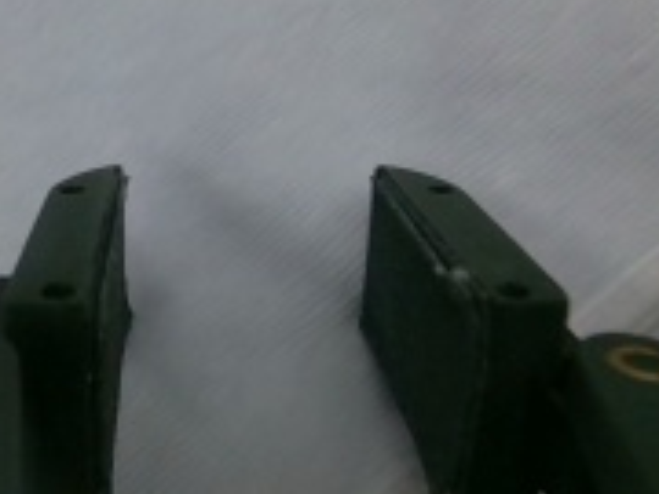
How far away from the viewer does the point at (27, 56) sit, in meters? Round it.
Approximately 0.15m.

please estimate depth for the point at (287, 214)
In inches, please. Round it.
It's about 5in away.

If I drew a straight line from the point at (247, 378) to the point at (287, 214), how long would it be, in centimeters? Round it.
Roughly 3cm.

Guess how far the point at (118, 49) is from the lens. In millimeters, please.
Roughly 154mm from the viewpoint.

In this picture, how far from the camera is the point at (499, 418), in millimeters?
Around 81mm.

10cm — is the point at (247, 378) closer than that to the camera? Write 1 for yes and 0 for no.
0

